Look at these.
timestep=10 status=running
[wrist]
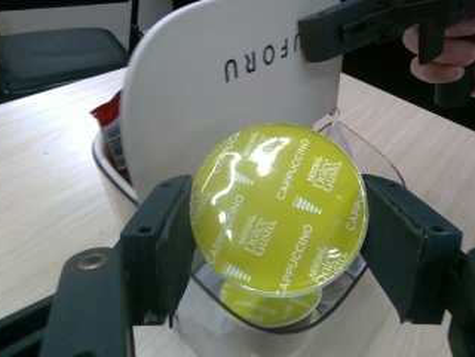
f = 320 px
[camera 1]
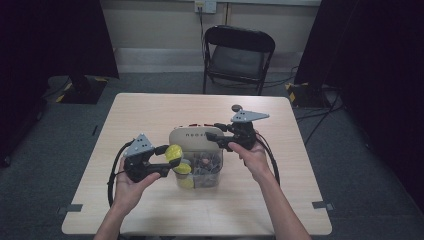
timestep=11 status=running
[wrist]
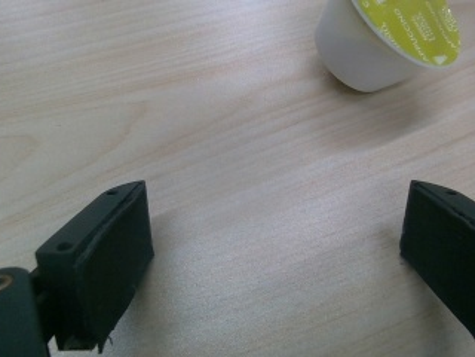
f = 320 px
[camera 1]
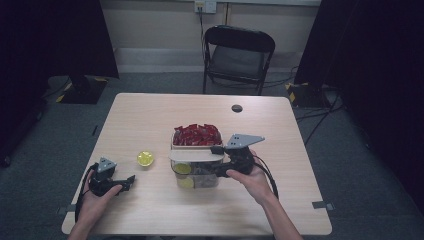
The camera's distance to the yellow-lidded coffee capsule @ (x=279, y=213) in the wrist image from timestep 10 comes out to 0.084 m.
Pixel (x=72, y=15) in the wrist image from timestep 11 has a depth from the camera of 0.167 m.
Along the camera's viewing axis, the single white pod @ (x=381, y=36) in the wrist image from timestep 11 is 0.102 m out.
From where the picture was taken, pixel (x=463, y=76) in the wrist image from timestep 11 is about 0.143 m away.
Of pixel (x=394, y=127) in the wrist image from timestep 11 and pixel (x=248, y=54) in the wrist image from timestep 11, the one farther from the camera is pixel (x=248, y=54) in the wrist image from timestep 11.
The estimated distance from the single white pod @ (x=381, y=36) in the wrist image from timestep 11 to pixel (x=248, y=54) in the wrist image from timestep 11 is 0.066 m.
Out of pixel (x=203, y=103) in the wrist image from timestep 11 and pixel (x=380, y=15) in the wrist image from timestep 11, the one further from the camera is pixel (x=203, y=103) in the wrist image from timestep 11.
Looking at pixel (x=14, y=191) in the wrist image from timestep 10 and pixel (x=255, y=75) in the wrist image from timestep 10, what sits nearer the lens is pixel (x=255, y=75) in the wrist image from timestep 10.
